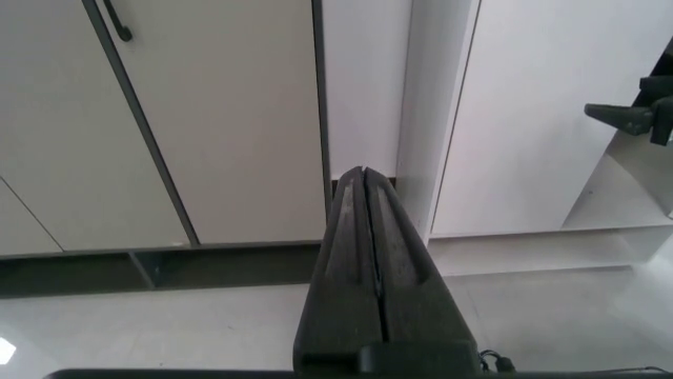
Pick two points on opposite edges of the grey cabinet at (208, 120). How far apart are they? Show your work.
Real size ≈ 18.9 cm
Edges: (148, 124), (317, 113)
Apparent size = √((317 - 148)² + (124 - 113)²) = 169 px
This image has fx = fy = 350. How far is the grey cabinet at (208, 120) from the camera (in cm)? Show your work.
Depth = focal length × real size / apparent size = 350 × 18.9 / 169 = 39.1 cm
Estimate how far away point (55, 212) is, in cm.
45.4
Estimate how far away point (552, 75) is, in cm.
35.0
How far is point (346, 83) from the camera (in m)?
0.574
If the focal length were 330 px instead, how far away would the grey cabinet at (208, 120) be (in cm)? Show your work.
Depth = focal length × real size / apparent size = 330 × 18.9 / 169 = 36.9 cm
